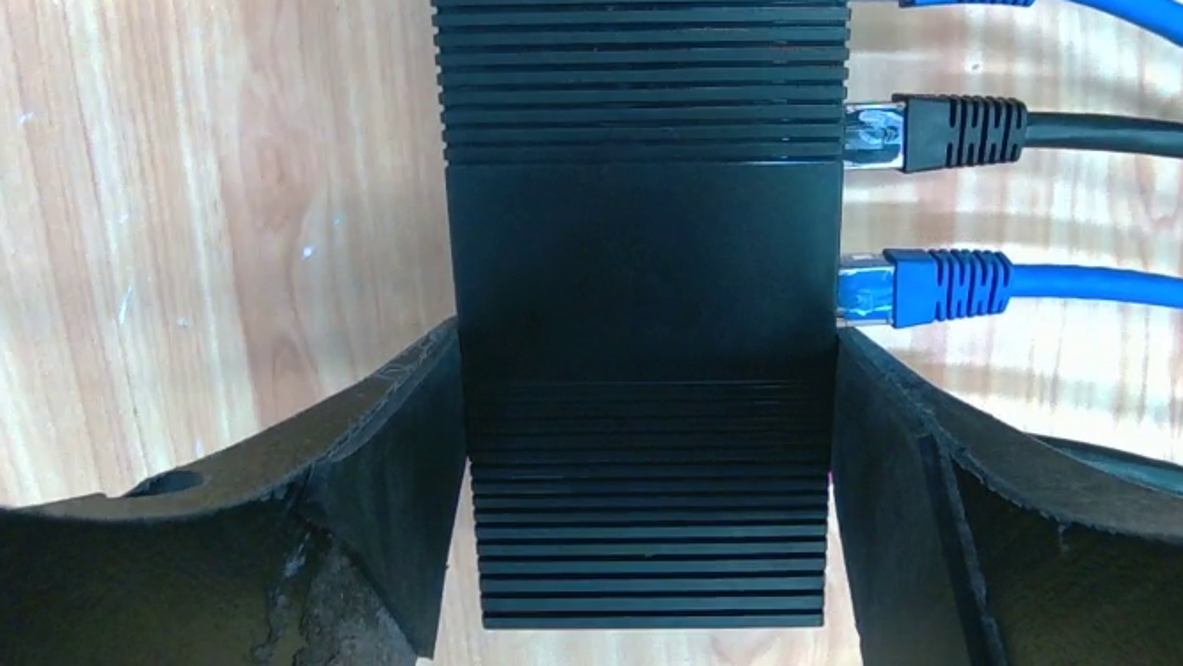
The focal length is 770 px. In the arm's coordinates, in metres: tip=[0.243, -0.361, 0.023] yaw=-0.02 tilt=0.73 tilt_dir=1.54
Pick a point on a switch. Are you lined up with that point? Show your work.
Switch: pixel (638, 222)
Going straight down, the gripper lands at: (651, 336)
Error right in the image ≈ -0.002 m
Error up in the image ≈ 0.025 m
Image right, in the arm's axes = (cos(yaw), sin(yaw)) = (cos(-0.02), sin(-0.02)) = (1.000, -0.020)
Image up, in the arm's axes = (-sin(yaw), cos(yaw)) = (0.020, 1.000)
Move = error right × image right + error up × image up = -0.002 × (1.000, -0.020) + 0.025 × (0.020, 1.000) = (-0.002, 0.025) m
New position = tip + move = (0.243, -0.361) + (-0.002, 0.025) = (0.241, -0.336) m
Length of the move = √((-0.002)² + 0.025²) = 0.025 m
Lined up (within 0.02 m)? 0.025 ≥ 0.02, so no
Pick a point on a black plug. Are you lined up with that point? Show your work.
Black plug: pixel (942, 134)
Going straight down, the gripper lands at: (651, 336)
Error right in the image ≈ 0.050 m
Error up in the image ≈ 0.040 m
Image right, in the arm's axes = (cos(yaw), sin(yaw)) = (cos(-0.02), sin(-0.02)) = (1.000, -0.020)
Image up, in the arm's axes = (-sin(yaw), cos(yaw)) = (0.020, 1.000)
Move = error right × image right + error up × image up = 0.050 × (1.000, -0.020) + 0.040 × (0.020, 1.000) = (0.051, 0.039) m
New position = tip + move = (0.243, -0.361) + (0.051, 0.039) = (0.294, -0.322) m
Length of the move = √(0.051² + 0.039²) = 0.064 m
Lined up (within 0.02 m)? 0.064 ≥ 0.02, so no
